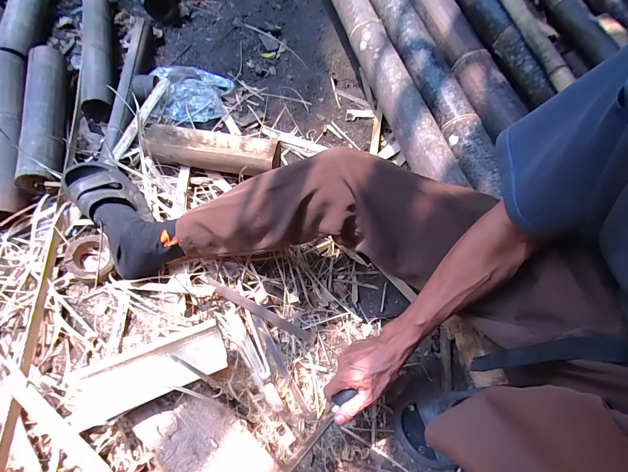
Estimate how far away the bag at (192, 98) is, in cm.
81.4
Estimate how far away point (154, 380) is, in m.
0.48
